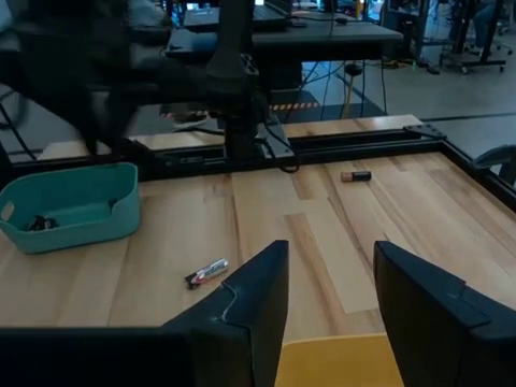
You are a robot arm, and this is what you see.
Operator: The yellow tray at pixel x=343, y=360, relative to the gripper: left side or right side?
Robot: The yellow tray at pixel x=343, y=360? right.
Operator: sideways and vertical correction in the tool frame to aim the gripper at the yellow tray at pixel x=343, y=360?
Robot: It's 2.6 cm right and 16.0 cm down in the gripper's frame.
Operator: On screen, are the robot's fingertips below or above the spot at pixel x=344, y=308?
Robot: The robot's fingertips appear above the spot at pixel x=344, y=308 in the camera image.
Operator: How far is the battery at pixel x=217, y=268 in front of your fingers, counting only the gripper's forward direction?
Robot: 24.2 cm along the approach axis.
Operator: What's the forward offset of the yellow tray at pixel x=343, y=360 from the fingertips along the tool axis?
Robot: 11.3 cm ahead.
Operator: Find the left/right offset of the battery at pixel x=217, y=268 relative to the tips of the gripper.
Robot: My estimate is 9.9 cm left.
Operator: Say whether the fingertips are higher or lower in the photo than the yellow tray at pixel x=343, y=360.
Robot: The fingertips are higher in the photo.
